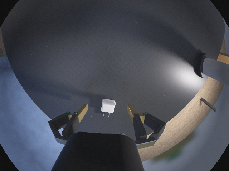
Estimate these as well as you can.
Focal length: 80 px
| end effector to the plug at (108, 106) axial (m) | 0.010 |
